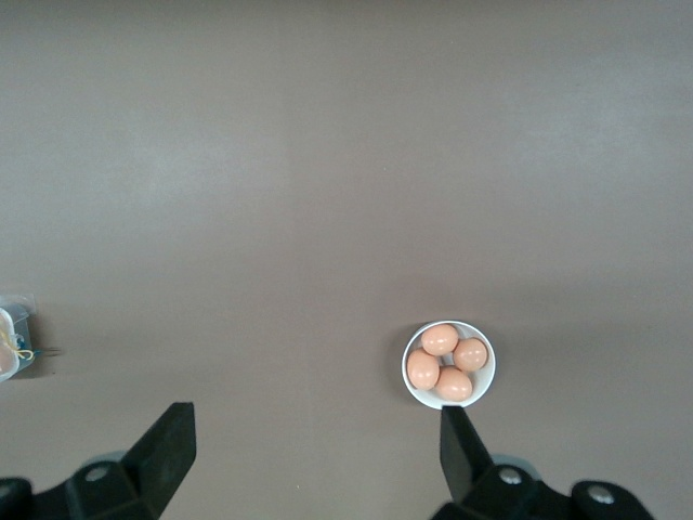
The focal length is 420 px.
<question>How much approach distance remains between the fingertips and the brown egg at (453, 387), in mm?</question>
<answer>342 millimeters ahead.</answer>
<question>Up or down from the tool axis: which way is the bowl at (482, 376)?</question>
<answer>It's down.</answer>
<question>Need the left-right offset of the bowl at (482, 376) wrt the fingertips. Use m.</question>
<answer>0.188 meters to the right, roughly.</answer>
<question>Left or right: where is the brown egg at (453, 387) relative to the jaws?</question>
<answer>Right!</answer>
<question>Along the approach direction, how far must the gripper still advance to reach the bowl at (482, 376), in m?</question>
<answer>0.365 meters from the fingertips.</answer>
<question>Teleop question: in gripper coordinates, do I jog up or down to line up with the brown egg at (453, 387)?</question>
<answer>It's down.</answer>
